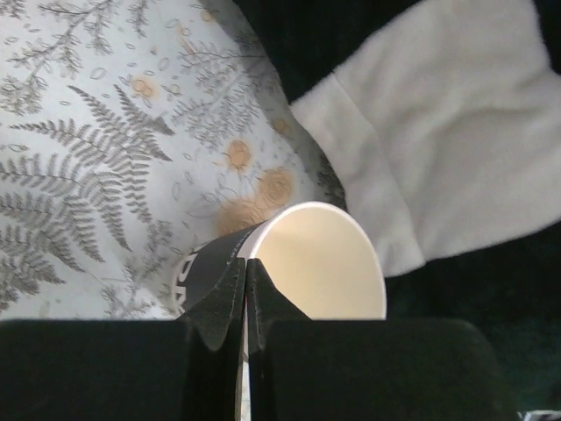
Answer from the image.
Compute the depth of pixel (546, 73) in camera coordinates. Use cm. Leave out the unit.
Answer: 19.6
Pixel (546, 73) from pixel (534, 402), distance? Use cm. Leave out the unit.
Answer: 22.6
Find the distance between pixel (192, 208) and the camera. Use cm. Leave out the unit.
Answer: 26.3
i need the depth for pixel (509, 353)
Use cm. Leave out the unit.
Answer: 26.2
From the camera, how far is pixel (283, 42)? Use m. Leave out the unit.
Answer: 0.248
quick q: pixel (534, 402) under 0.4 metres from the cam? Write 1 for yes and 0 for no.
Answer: 1
